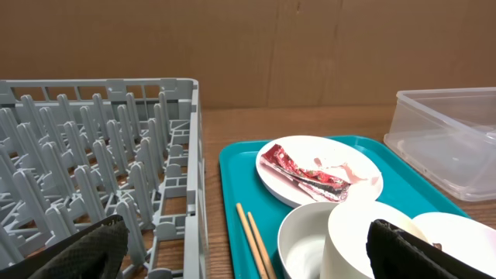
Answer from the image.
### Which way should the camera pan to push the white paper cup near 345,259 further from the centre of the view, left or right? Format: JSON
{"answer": "left"}

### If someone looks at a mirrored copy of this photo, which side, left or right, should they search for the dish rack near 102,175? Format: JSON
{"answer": "right"}

